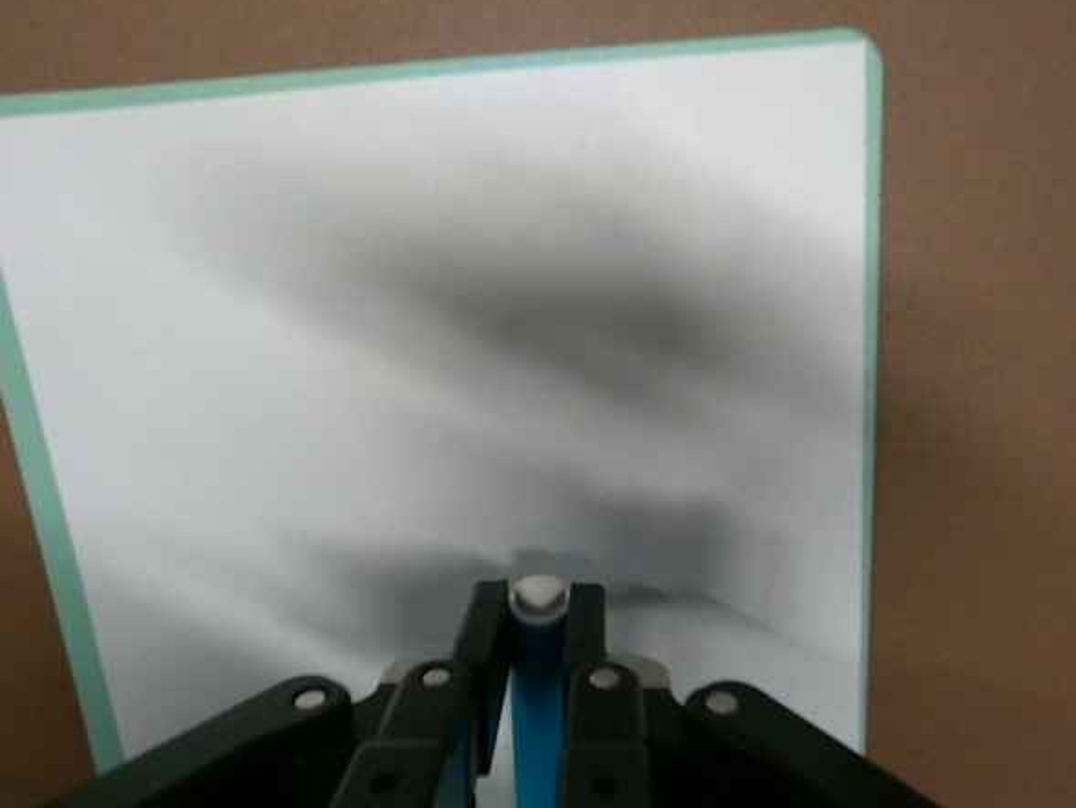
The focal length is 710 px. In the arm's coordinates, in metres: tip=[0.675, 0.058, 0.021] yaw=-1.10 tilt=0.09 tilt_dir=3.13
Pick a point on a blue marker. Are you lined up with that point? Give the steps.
Blue marker: at (539, 708)
Going straight down, the gripper lands at: (542, 629)
Error right in the image ≈ 0.001 m
Error up in the image ≈ -0.009 m
Image right, in the arm's axes = (cos(yaw), sin(yaw)) = (cos(-1.10), sin(-1.10)) = (0.454, -0.891)
Image up, in the arm's axes = (-sin(yaw), cos(yaw)) = (0.891, 0.454)
Move = error right × image right + error up × image up = 0.001 × (0.454, -0.891) + (-0.009) × (0.891, 0.454) = (-0.008, -0.005) m
Target = tip + move = (0.675, 0.058) + (-0.008, -0.005) = (0.667, 0.053) m
Length of the move = √((-0.008)² + (-0.005)²) = 0.009 m
Lined up (within 0.02 m)? 0.009 < 0.02, so yes
